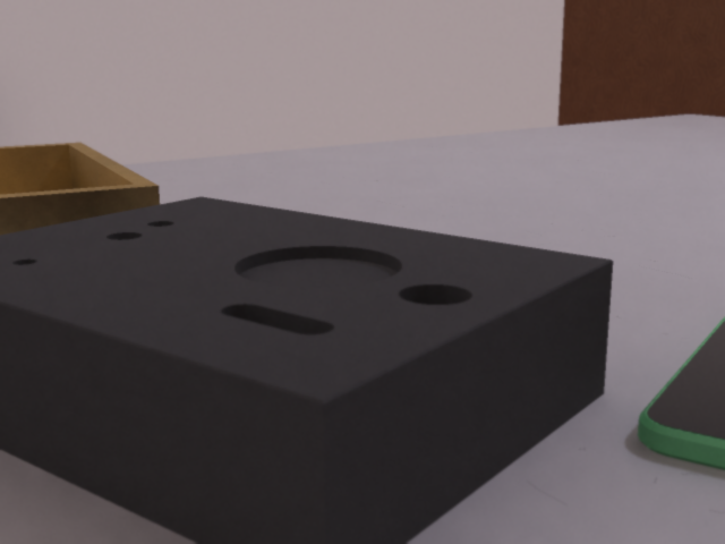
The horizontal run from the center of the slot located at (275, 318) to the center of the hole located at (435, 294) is 44 mm.
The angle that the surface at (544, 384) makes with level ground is 90°.
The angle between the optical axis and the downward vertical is 75°.
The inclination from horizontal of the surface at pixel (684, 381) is 0°.
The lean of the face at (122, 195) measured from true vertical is 0°.
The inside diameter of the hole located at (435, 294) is 19 mm.
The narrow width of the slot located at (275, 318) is 10 mm.
